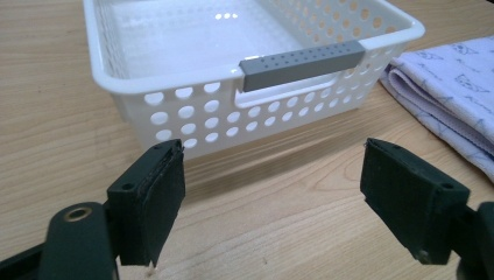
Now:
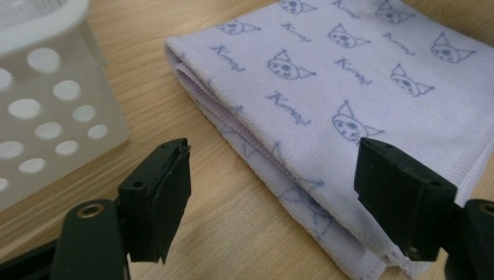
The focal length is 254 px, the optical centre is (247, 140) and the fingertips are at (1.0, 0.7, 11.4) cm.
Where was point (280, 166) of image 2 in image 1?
[474, 137]
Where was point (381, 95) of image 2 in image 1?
out of view
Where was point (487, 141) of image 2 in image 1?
out of view
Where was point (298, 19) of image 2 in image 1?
[466, 57]
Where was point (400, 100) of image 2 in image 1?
out of view
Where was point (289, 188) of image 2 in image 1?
[479, 151]
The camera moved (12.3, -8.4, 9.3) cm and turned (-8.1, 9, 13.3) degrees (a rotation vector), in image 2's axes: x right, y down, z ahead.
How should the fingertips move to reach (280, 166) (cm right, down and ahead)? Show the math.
Same point in image 1: (474, 137)
Lens distortion: small
With the camera's turn undone = (474, 137) rotated by (8.1, -9, -13.3) degrees = (405, 60)
Shift in x = 405 − 280 = 125 px
Pixels from centre = 405 − 247 = 158 px
Depth = (focal length × move right − pixels from centre × move ahead) ÷ shift = (254 × 12.3 − 158 × 9.3) ÷ 125 = (3124.2 − 1469.4) ÷ 125 = 1654.8 ÷ 125 = 13.2 cm
Right of the camera = (x − centre x) × depth ÷ focal length = (280 − 247) × 13.2 ÷ 254 = 1.7 cm
Down from the camera = (y − centre y) × depth ÷ focal length = (166 − 140) × 13.2 ÷ 254 = 1.4 cm
From the fingertips = (right, down, depth) − fingertips = (1.7, 1.4, 13.2) − (1.0, 0.7, 11.4) = (0.7, 0.7, 1.8) cm
Between the fingers? no
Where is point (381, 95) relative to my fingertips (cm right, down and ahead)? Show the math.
Same point in image 1: out of view, so can't triangulate
Estimated depth ≈ 15.3 cm
Right of the camera = (x − centre x) × depth ÷ focal length = (381 − 247) × 15.3 ÷ 254 = 8.1 cm
Down from the camera = (y − centre y) × depth ÷ focal length = (95 − 140) × 15.3 ÷ 254 = -2.7 cm
From the fingertips = (right, down, depth) − fingertips = (8.1, -2.7, 15.3) − (1.0, 0.7, 11.4) = (7.1, -3.4, 3.9) cm
Between the fingers? no
